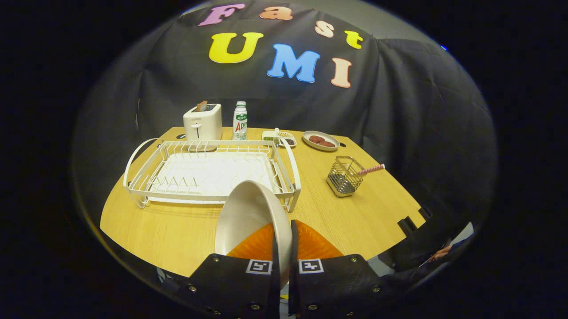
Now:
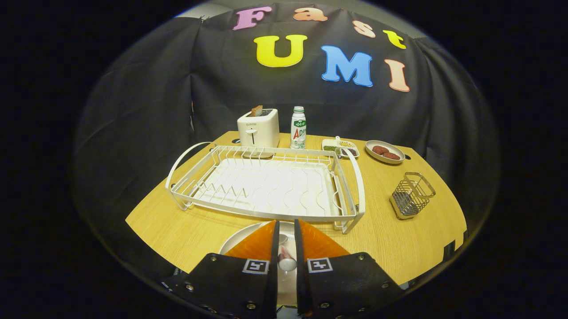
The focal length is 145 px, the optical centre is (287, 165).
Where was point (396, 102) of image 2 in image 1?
[335, 97]
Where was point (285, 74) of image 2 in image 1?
[232, 70]
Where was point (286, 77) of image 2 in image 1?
[233, 73]
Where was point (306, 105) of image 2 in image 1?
[249, 100]
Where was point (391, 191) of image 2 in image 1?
[326, 173]
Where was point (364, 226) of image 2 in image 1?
[306, 204]
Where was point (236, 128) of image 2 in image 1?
[181, 124]
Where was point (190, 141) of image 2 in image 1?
[135, 139]
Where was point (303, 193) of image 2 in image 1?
[247, 179]
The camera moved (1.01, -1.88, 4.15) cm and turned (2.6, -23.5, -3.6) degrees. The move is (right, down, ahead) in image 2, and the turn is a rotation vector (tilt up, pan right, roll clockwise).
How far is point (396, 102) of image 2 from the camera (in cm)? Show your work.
Match in image 1: (335, 97)
Lens distortion: too large to triangulate
Depth ≈ 66.9 cm
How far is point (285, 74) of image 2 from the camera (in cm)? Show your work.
Match in image 1: (232, 70)
Lens distortion: too large to triangulate
Depth ≈ 67.4 cm
